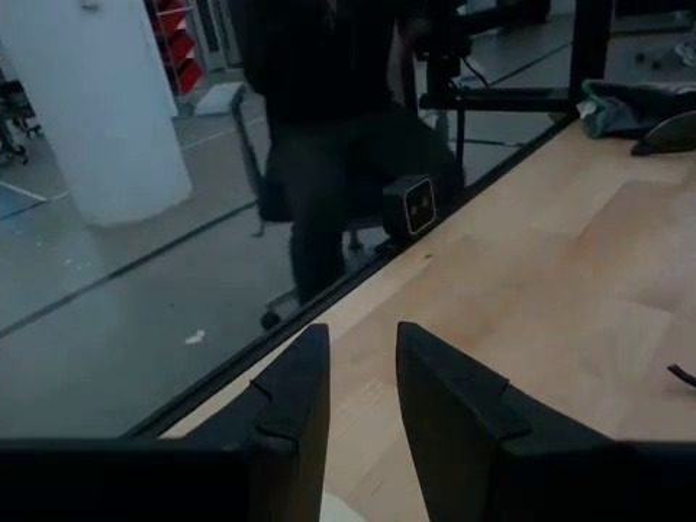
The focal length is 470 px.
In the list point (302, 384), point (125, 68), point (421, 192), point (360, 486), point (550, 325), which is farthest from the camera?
point (125, 68)

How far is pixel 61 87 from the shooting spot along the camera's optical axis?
6.854 ft

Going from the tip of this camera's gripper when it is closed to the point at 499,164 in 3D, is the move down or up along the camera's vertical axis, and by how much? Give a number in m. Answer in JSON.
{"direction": "up", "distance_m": 0.137}

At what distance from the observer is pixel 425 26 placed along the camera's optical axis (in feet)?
2.63

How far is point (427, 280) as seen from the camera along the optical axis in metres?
0.39

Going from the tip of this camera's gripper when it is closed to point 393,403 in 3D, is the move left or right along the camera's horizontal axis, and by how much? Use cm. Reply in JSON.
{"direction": "right", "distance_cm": 2.3}

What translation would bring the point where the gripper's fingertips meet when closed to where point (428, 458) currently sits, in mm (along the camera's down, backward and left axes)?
(16, 25, -11)

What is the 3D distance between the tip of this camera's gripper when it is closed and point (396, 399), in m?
0.19

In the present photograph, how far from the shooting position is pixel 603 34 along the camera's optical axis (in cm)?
66.4

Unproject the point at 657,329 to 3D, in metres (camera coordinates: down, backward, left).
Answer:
(0.043, -0.307, -0.194)

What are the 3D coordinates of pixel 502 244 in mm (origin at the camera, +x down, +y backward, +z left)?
(-15, -425, -135)

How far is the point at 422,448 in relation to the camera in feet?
0.29

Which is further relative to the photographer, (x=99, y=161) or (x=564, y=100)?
(x=99, y=161)

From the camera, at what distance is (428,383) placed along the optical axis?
0.08 meters

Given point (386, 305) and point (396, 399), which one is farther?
point (386, 305)

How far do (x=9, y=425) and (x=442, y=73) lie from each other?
153.9 centimetres

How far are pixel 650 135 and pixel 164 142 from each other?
2.41 m

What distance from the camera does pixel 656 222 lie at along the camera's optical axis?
1.378ft

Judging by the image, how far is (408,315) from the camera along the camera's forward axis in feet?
1.16

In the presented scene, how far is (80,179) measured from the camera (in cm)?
238.1

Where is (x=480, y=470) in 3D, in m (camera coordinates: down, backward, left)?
(0.028, -0.064, -0.018)

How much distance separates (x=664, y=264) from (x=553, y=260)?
0.08 metres

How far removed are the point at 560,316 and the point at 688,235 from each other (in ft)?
0.51

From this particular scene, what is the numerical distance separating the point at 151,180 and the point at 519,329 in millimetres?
2508

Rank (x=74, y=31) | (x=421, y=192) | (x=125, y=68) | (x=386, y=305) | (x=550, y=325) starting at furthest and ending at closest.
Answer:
(x=125, y=68), (x=74, y=31), (x=421, y=192), (x=386, y=305), (x=550, y=325)

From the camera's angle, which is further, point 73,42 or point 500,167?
point 73,42

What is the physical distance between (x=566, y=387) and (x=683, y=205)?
27.1cm
